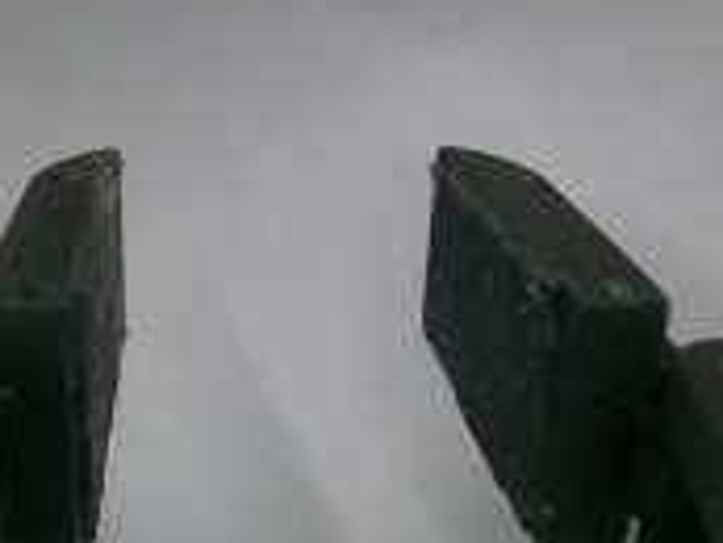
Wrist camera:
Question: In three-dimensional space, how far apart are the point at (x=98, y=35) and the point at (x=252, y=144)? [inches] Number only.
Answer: 2.6

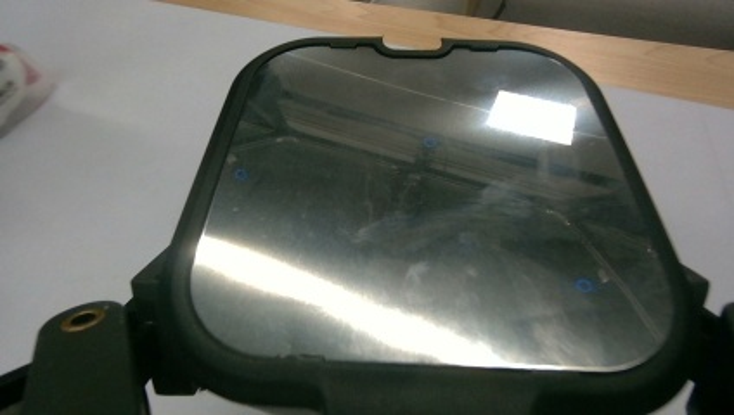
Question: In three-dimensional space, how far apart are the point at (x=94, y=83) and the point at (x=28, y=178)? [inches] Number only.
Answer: 3.7

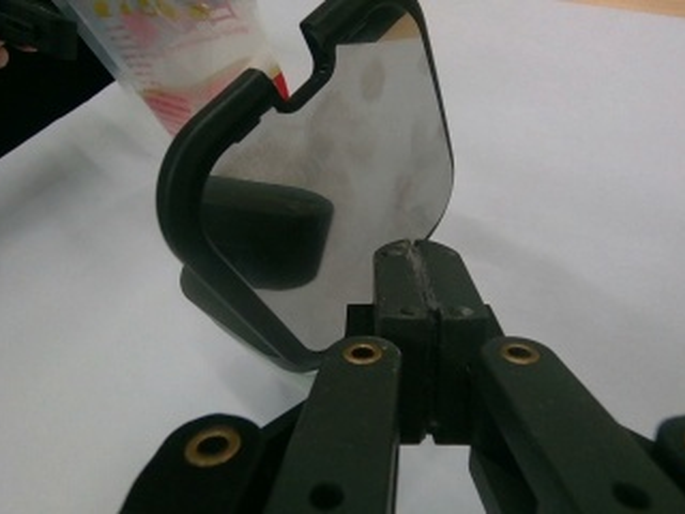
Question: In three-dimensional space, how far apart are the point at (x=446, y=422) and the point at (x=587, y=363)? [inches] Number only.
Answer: 5.3

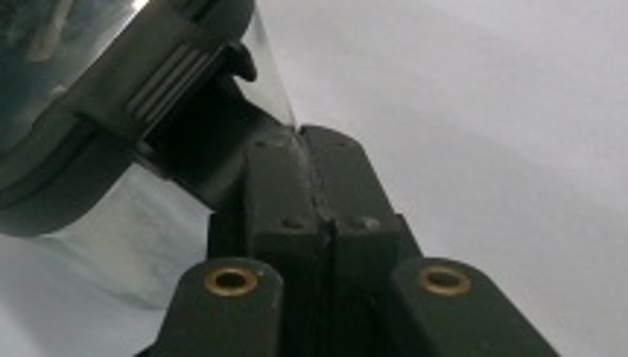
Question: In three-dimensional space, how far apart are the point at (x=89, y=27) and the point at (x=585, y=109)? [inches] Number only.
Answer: 5.3

